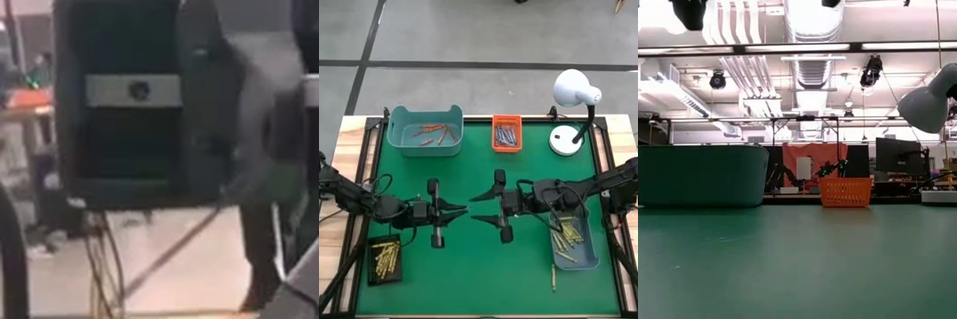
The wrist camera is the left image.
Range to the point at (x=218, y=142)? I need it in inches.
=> ~7.1 inches
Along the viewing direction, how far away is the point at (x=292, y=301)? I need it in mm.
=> ~72 millimeters
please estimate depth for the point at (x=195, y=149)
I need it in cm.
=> ~18.8 centimeters
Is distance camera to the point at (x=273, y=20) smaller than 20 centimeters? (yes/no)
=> Yes
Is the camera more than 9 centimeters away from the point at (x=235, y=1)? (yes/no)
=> Yes
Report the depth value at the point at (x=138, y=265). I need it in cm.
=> ~387.6 centimeters
